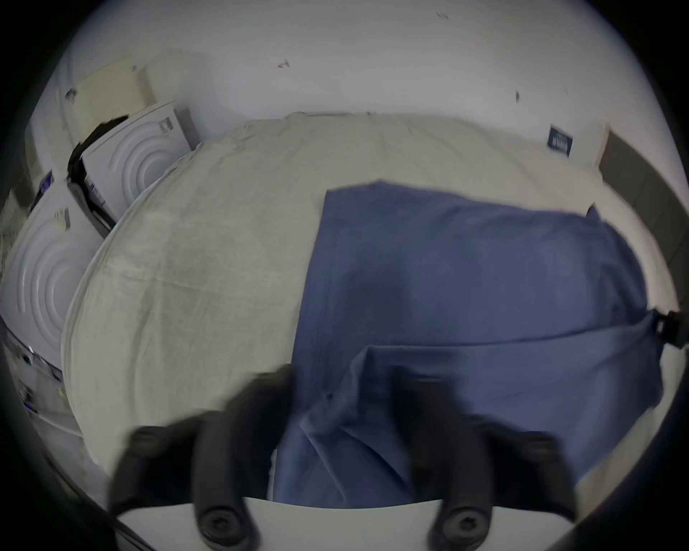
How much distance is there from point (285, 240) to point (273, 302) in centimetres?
7.1

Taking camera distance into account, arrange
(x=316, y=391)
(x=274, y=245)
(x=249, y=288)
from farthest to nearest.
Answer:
1. (x=274, y=245)
2. (x=249, y=288)
3. (x=316, y=391)

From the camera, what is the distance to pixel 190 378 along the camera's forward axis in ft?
0.423

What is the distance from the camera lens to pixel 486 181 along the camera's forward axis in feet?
0.814

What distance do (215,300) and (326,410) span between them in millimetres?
143

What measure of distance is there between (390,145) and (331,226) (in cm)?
26.0

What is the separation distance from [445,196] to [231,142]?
68.7 centimetres

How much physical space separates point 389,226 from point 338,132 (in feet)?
1.227

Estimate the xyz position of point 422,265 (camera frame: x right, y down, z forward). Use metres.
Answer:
(0.069, -0.010, 0.172)

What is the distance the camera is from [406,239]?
19.0cm

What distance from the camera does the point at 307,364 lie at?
0.134 meters

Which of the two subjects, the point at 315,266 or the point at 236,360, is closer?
the point at 236,360

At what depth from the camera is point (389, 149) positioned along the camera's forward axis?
0.321m

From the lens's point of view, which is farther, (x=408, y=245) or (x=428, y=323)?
(x=408, y=245)

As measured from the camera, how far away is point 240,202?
262mm

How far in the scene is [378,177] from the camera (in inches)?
10.16

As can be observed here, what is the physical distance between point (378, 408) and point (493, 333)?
107mm

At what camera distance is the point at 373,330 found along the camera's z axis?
5.69 inches

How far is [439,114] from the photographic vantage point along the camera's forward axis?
609 millimetres

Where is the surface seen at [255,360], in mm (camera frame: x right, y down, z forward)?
(-69, 65, 140)

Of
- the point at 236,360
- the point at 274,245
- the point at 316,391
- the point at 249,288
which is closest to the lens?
the point at 316,391

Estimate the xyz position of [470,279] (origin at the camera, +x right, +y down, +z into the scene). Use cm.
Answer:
(11.1, 0.2, 15.9)
